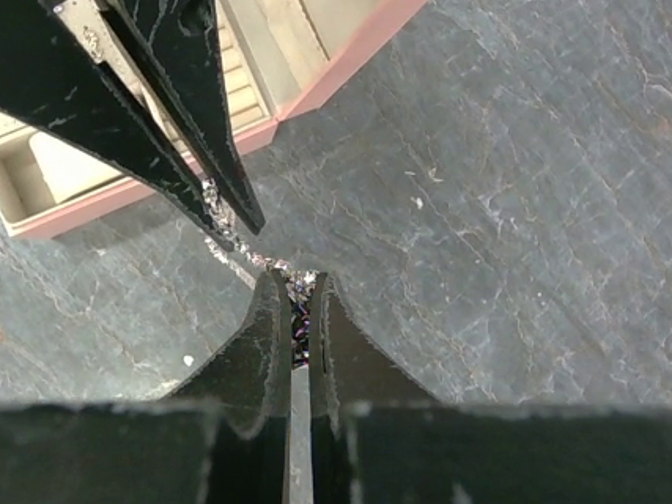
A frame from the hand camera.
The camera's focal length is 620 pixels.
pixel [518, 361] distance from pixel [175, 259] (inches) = 10.5
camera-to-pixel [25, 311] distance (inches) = 16.6
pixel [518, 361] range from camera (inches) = 18.9
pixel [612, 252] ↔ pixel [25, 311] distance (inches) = 17.3
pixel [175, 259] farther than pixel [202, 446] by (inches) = 15.8
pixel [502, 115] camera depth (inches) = 18.7
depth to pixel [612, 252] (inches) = 19.3
